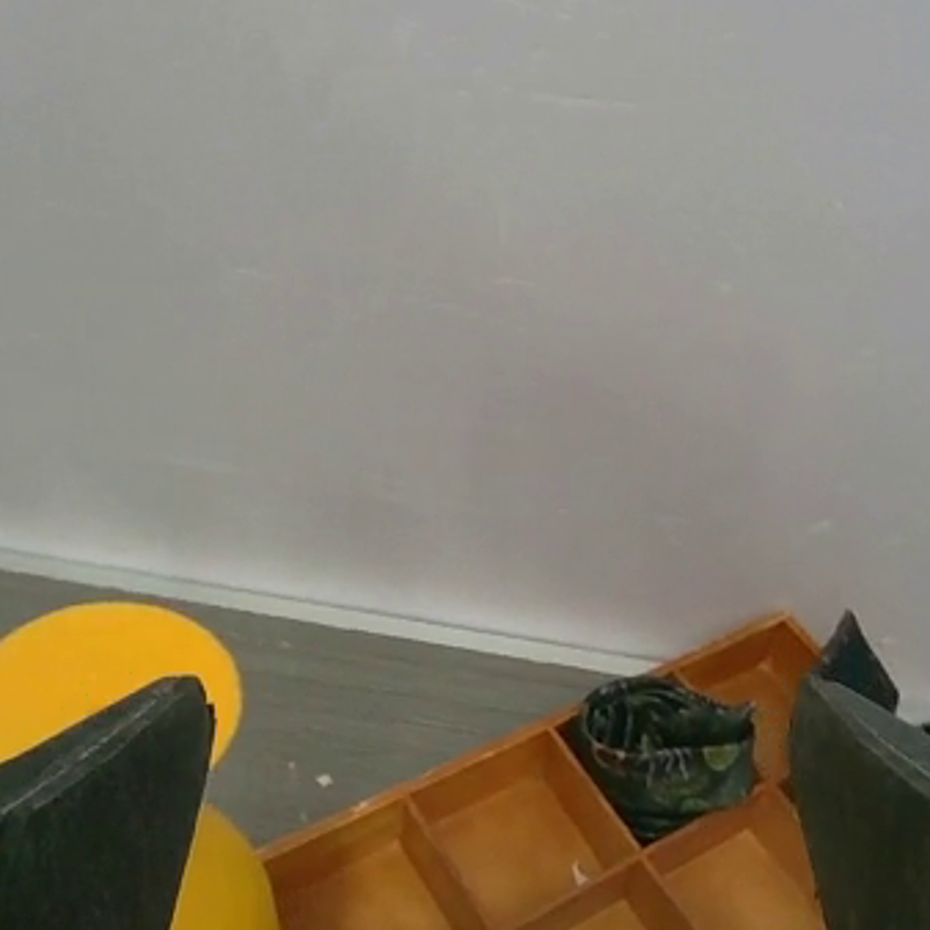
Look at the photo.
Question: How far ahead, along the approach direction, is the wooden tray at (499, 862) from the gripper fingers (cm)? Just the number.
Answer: 16.0

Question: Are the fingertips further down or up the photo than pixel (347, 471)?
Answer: down

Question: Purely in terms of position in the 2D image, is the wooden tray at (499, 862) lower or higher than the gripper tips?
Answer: lower

